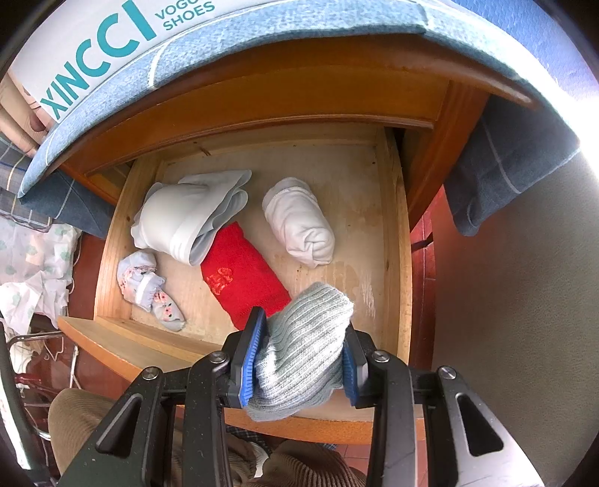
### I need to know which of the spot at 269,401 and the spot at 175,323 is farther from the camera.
Comparing how far the spot at 269,401 and the spot at 175,323 are from the camera, the farther is the spot at 175,323.

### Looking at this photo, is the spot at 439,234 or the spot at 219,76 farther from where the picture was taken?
Between the spot at 439,234 and the spot at 219,76, the greater distance from the camera belongs to the spot at 439,234.

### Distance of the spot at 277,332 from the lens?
The estimated depth of the spot at 277,332 from the camera is 9.6 cm.

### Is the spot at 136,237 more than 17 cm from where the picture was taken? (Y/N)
Y

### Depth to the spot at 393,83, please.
The camera's distance to the spot at 393,83 comes out to 9.2 cm.

